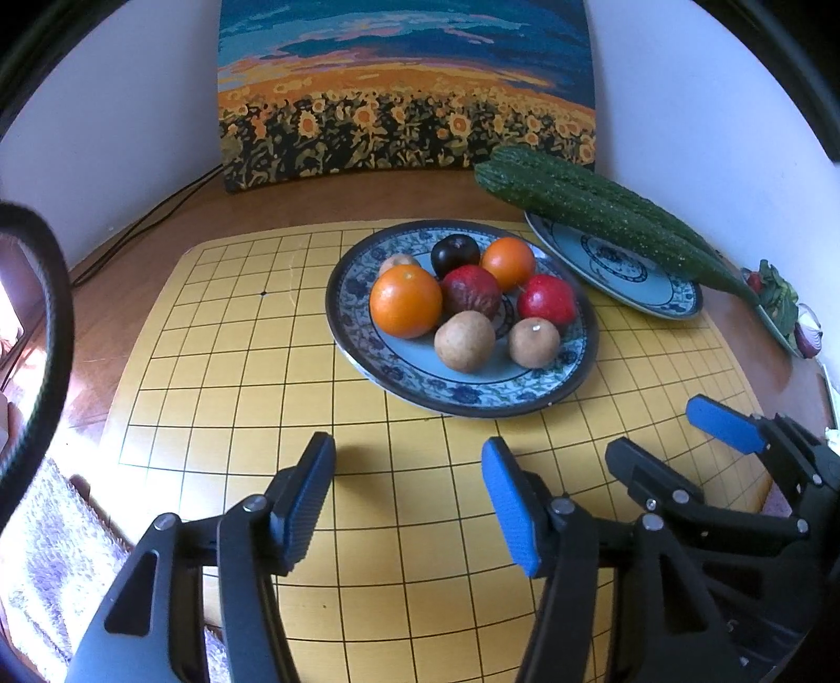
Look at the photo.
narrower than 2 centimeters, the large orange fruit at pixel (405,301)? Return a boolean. false
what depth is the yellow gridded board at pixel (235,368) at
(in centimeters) about 14.5 centimeters
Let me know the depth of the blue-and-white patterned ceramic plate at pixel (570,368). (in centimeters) about 13.9 centimeters
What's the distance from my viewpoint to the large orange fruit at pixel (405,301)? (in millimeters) about 133 millimeters
